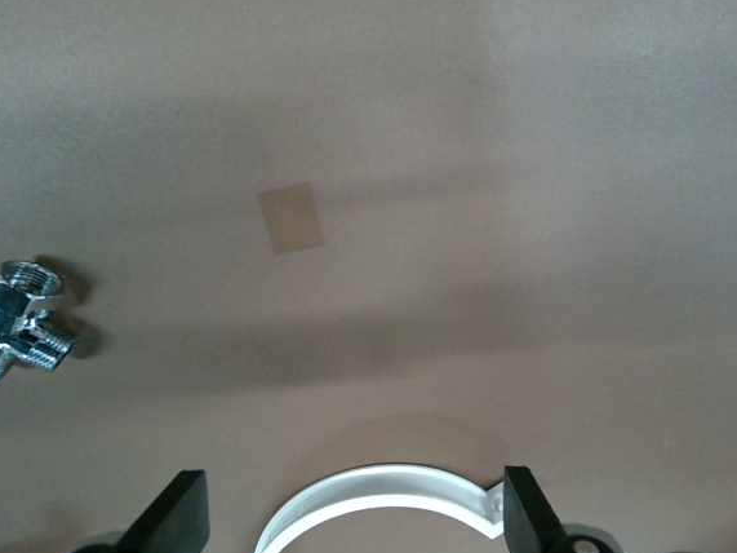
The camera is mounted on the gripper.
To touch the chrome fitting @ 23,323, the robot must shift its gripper 15.1 centimetres to the left, 4.2 centimetres up and 5.8 centimetres forward.
